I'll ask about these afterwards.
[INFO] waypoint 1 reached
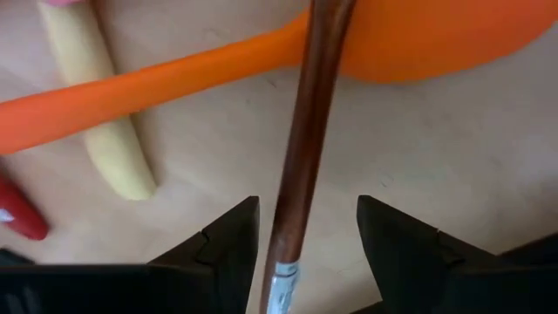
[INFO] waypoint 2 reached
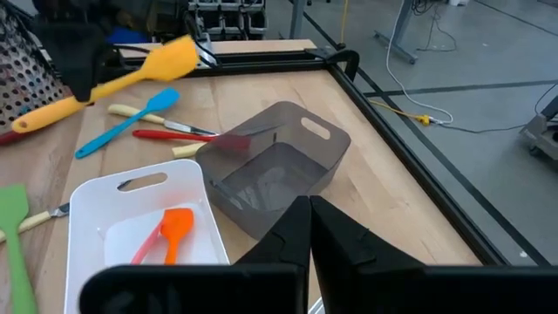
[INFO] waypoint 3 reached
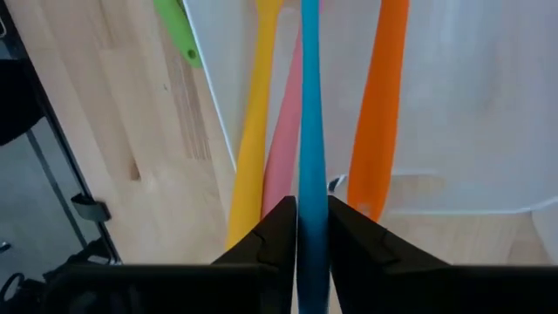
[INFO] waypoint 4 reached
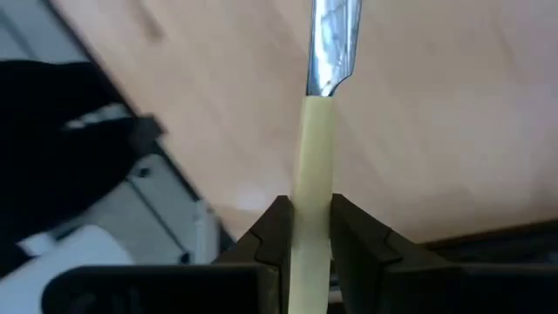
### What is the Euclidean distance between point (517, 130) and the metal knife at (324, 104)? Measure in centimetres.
13.1 centimetres.

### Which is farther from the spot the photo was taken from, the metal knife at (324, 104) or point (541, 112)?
Point (541, 112).

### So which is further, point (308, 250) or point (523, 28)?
Point (523, 28).

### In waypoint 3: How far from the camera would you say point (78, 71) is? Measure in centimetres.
25.4 centimetres.

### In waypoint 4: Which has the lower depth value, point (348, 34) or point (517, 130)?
Point (348, 34).

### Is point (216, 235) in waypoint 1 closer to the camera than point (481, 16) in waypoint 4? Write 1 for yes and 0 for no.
1

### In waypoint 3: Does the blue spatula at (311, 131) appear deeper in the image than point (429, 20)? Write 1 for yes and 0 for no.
0

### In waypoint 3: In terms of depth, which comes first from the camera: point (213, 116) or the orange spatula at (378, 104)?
The orange spatula at (378, 104).

